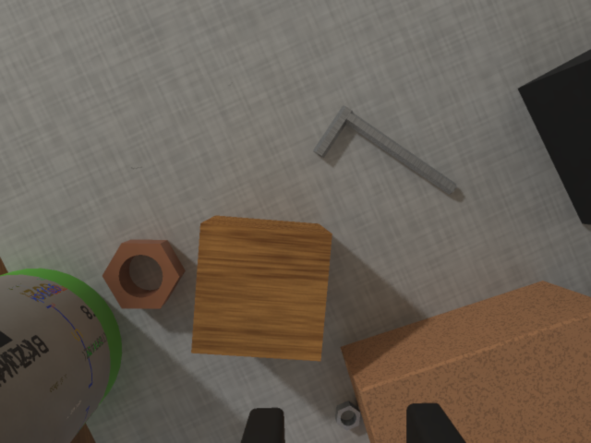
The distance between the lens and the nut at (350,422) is 20.6 cm.
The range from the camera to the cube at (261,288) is 15.8 cm.
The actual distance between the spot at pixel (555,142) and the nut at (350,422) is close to 14.5 cm.
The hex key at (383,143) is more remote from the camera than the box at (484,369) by 3.3 cm.
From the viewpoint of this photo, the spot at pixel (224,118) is 19.6 cm away.
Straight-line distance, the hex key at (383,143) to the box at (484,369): 9.3 cm.
